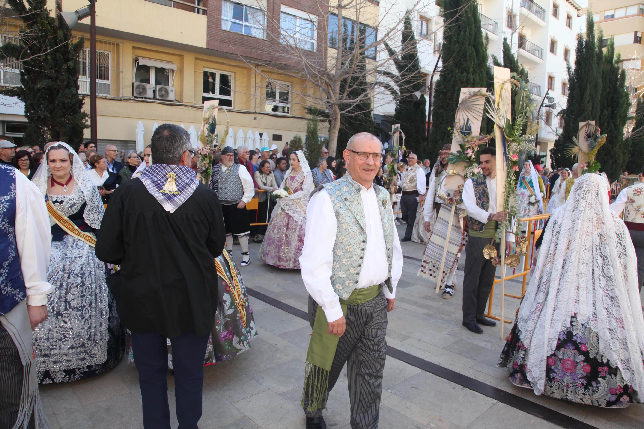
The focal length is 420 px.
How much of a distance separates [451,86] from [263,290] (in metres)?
16.3

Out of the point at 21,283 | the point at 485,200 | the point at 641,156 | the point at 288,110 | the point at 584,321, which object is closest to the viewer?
the point at 21,283

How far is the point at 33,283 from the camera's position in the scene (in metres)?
2.18

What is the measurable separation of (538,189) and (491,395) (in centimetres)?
698

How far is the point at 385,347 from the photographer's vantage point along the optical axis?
8.39ft

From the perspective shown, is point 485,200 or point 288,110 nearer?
point 485,200

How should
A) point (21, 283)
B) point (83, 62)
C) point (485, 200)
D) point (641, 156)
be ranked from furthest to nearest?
point (641, 156) → point (83, 62) → point (485, 200) → point (21, 283)

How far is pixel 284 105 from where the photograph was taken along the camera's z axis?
56.6 feet

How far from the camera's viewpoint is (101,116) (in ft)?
45.6

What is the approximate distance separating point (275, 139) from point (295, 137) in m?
1.31

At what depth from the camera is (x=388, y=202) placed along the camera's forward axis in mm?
2684

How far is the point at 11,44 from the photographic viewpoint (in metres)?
8.75

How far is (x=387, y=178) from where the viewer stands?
10.4 m

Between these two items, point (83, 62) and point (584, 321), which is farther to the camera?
point (83, 62)

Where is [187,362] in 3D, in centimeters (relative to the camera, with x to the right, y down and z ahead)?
(-76, 83, 237)

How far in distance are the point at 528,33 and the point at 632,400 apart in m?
34.8

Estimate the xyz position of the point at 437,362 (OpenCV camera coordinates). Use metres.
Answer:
(1.05, 1.34, 3.81)

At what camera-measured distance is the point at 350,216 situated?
2.43 meters

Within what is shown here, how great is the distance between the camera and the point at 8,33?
9.85 m

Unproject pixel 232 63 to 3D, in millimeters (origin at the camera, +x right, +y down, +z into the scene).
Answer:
(-3487, -5921, 16500)

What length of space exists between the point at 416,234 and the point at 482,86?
40.5 feet

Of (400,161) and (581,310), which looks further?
(400,161)

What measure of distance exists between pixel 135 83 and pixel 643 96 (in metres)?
31.2
